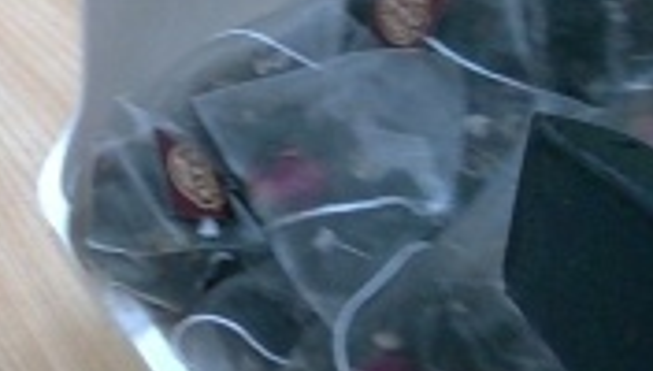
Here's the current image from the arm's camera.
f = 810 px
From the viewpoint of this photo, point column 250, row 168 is 17 cm away.
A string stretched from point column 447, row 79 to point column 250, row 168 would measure 4 cm.
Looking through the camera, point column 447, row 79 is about 17 cm away.
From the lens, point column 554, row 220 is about 10 cm away.
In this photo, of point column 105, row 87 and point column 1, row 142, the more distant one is point column 1, row 142.
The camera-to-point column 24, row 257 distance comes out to 23 cm.
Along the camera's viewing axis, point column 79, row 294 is 23 cm out.
